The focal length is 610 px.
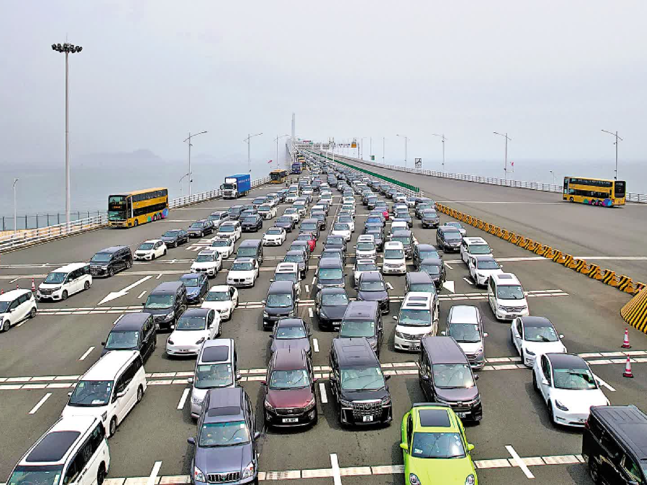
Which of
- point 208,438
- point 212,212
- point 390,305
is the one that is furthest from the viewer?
point 212,212

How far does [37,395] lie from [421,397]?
1196cm

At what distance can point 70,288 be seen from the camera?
104ft

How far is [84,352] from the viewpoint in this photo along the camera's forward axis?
74.8ft

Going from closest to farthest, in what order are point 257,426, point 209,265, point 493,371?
point 257,426 < point 493,371 < point 209,265

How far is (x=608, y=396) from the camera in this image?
18.6m

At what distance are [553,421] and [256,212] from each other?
1748 inches

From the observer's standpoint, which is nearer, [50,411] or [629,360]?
[50,411]

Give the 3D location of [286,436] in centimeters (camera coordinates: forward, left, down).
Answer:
(1596, 97, 508)

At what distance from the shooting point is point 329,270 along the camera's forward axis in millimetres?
31350

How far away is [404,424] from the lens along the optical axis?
1455 cm

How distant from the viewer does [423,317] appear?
76.1 ft

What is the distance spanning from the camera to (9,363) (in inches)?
851

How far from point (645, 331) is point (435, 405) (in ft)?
48.5

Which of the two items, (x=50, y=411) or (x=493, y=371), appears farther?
(x=493, y=371)

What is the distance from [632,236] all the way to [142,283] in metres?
38.2

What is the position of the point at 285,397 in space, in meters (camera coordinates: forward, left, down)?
(16.25, 1.03, 4.12)

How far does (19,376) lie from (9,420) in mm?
3795

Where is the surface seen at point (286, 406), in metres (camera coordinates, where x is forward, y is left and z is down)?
(15.94, 0.98, 4.29)

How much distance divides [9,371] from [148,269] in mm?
18367

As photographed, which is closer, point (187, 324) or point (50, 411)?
point (50, 411)

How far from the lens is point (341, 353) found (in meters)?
18.2

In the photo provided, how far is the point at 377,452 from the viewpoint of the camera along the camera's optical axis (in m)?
15.1
